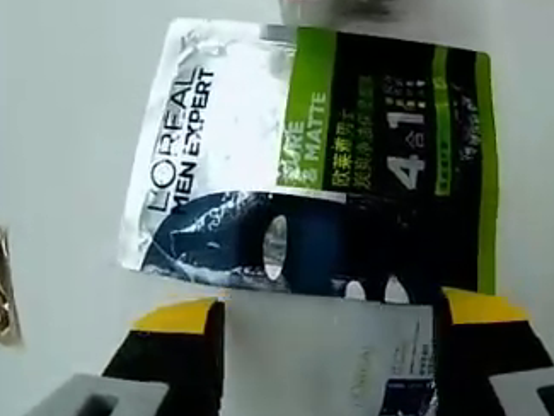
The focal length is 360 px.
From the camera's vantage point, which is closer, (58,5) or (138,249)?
(138,249)

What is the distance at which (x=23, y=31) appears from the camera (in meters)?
0.169

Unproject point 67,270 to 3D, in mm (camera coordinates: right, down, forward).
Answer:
(-98, 34, 147)

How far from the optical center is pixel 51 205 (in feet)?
0.497

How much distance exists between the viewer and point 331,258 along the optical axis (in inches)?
5.40

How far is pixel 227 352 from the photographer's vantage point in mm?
138

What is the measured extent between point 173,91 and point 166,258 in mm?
73

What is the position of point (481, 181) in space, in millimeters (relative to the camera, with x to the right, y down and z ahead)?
(87, -8, 137)

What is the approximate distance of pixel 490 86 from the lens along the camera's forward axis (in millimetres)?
143

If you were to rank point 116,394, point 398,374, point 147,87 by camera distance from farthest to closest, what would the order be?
point 147,87 > point 398,374 > point 116,394

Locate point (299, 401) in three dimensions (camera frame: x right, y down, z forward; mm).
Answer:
(6, 81, 133)

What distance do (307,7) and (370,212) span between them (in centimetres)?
8.7

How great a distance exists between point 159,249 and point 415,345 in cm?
11.0

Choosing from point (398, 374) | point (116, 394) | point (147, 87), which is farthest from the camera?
point (147, 87)

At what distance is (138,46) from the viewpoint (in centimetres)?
15.9

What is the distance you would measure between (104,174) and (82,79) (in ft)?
0.180

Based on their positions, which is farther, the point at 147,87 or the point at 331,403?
the point at 147,87

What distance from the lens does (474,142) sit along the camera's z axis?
0.139 m

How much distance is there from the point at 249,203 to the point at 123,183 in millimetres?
58

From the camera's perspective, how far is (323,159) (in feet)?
0.464

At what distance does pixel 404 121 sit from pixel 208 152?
0.273 ft

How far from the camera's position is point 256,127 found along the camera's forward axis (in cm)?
14.6
